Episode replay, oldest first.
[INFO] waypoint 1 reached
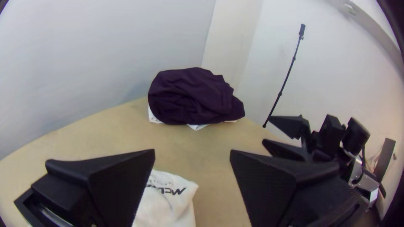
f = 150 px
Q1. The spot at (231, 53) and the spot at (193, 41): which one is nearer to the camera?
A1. The spot at (193, 41).

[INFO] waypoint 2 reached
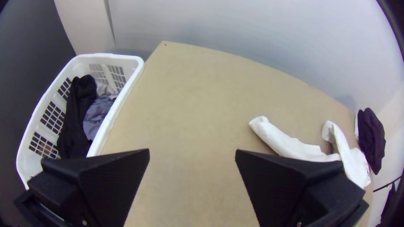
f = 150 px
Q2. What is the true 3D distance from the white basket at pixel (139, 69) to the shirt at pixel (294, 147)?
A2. 18.1 inches.

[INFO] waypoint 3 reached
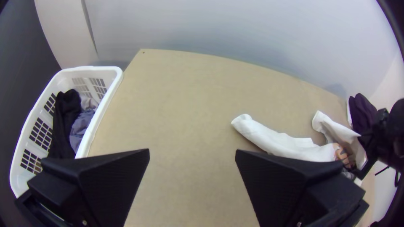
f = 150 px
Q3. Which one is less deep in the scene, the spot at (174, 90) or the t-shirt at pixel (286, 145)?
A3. The t-shirt at pixel (286, 145).

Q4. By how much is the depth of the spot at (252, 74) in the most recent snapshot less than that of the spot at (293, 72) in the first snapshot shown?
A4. 32.7 inches.

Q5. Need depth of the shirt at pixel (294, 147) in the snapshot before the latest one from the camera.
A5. 11.3 inches.

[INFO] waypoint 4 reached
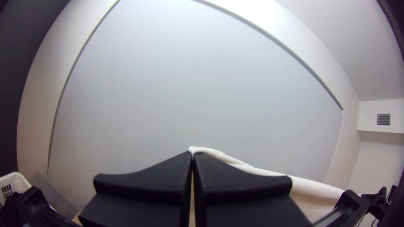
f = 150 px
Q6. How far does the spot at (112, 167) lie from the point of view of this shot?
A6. 22.3 inches.

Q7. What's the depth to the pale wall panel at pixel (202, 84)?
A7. 23.8 inches.

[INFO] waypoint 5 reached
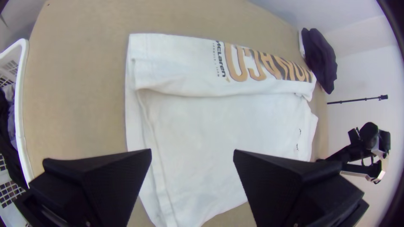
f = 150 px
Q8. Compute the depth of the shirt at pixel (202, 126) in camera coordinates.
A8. 10.1 inches.

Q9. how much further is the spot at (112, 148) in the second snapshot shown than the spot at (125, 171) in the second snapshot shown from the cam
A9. 8.0 inches.

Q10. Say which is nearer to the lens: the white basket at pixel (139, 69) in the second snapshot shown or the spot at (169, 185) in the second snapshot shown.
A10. The spot at (169, 185) in the second snapshot shown.

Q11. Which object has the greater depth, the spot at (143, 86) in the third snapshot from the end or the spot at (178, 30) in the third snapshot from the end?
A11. The spot at (178, 30) in the third snapshot from the end.

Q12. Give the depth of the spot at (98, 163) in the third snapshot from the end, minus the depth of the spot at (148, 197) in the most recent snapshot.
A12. -6.4 inches.

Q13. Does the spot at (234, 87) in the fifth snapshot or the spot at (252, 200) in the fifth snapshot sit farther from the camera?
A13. The spot at (234, 87) in the fifth snapshot.

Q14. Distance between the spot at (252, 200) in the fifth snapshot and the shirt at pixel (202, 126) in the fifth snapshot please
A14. 7.3 inches.

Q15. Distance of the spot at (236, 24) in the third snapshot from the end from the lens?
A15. 17.7 inches.

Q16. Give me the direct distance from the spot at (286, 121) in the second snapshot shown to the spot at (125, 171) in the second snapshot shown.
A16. 15.4 inches.

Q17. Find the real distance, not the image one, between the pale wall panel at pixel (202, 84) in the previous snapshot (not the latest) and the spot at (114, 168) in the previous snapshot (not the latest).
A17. 21.5 inches.

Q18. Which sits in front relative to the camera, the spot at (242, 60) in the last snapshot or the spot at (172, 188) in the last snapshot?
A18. The spot at (172, 188) in the last snapshot.

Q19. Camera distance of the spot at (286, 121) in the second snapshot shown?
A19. 13.0 inches.

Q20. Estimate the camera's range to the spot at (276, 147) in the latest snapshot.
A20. 13.3 inches.

